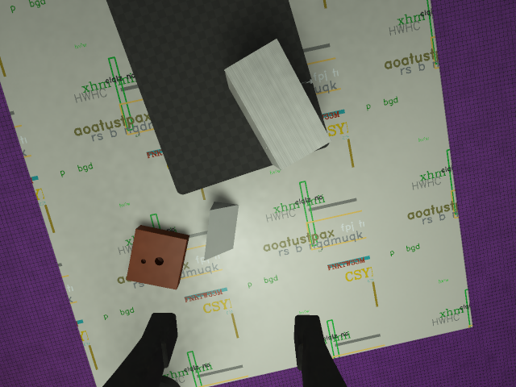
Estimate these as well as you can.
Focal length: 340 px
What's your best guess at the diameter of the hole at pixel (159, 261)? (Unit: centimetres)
1.5 cm
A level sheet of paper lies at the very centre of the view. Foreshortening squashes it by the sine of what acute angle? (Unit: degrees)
82°
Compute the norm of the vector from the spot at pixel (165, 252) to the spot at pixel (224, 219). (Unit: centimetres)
11.8 cm
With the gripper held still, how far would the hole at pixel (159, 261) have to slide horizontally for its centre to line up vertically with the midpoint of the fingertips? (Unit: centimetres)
18.7 cm
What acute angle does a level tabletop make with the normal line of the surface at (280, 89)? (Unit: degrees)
90°
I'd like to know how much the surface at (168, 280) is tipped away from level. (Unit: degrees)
0°
